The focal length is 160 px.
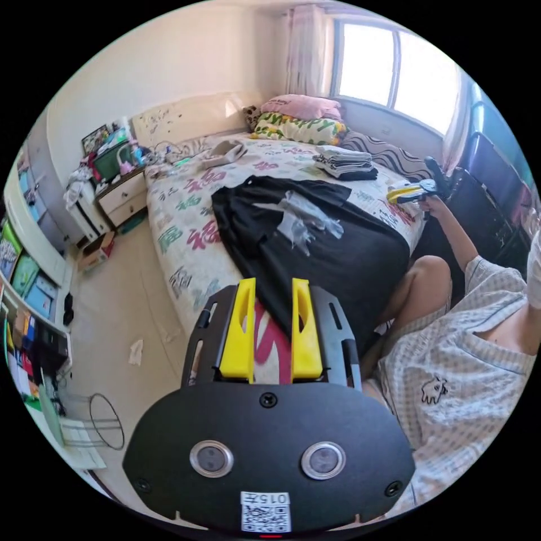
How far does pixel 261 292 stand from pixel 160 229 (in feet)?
1.559

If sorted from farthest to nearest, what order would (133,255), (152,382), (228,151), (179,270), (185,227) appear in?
(133,255) > (228,151) > (152,382) > (185,227) > (179,270)

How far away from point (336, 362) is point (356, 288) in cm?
31.9

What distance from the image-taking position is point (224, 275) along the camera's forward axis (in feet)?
1.119

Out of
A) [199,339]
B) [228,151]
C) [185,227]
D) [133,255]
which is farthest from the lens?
[133,255]

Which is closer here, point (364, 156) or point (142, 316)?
point (364, 156)

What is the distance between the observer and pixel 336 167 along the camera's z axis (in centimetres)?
60.5

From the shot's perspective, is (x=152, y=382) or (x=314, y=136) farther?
(x=314, y=136)

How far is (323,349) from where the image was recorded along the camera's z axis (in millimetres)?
68

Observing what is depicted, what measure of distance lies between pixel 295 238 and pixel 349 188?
43.8cm

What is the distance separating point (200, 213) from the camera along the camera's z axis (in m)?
0.495

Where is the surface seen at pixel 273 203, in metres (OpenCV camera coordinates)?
(0.001, -0.246, 0.505)

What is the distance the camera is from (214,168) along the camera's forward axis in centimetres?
72.3

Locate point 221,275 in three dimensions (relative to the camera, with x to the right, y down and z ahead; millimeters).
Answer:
(-115, -1, 342)

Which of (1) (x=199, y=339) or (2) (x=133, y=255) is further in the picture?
(2) (x=133, y=255)

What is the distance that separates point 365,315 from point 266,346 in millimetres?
233

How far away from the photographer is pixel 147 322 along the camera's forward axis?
29.33 inches

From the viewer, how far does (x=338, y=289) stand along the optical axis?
0.330 meters

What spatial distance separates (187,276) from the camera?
0.347m

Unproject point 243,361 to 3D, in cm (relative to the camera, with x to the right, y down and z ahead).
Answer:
(-1.3, 3.8, 6.4)

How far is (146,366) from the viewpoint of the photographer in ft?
2.002

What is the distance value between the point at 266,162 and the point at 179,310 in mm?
845

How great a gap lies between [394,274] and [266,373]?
17.06 inches
